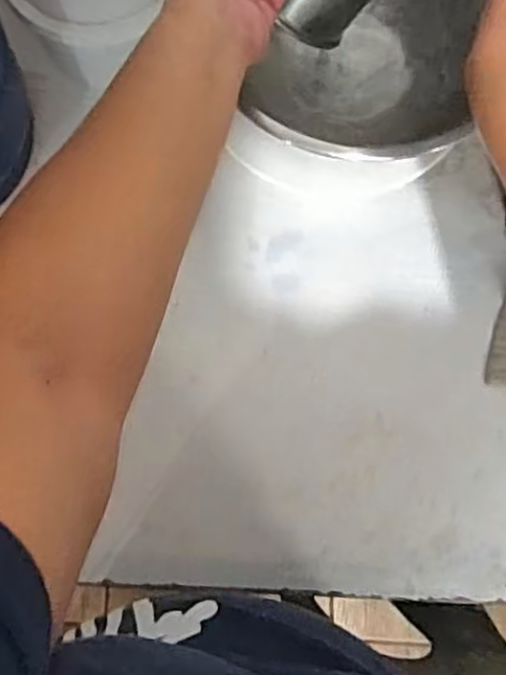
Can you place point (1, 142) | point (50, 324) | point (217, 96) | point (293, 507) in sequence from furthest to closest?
point (293, 507) > point (1, 142) > point (217, 96) > point (50, 324)

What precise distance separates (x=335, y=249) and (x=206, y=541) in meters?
0.27

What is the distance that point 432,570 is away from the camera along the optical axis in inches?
24.19

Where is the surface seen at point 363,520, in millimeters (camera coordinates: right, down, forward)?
(91, 152, 619)

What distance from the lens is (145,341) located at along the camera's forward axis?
35.4 centimetres

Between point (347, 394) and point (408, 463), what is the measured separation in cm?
7.6

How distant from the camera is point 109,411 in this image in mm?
320

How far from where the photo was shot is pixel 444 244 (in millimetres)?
666

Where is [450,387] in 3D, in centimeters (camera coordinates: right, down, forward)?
(16.8, 4.2, 63.9)

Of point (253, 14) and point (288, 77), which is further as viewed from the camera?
point (288, 77)

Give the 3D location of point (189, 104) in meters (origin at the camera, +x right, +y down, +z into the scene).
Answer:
(-0.033, -0.121, 0.369)

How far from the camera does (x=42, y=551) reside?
23.4 centimetres

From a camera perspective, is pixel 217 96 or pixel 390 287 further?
pixel 390 287

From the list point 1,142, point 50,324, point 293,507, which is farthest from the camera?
point 293,507

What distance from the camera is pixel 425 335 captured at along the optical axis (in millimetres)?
641

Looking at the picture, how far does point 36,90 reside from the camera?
25.33 inches

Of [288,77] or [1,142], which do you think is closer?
[1,142]

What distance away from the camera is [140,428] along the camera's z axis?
62.6 cm

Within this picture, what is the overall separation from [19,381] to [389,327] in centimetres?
41.9

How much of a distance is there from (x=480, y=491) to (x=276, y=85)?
0.39 metres

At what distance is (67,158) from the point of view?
34.1 cm

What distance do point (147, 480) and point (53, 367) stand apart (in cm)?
34.5

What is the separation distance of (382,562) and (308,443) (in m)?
0.11
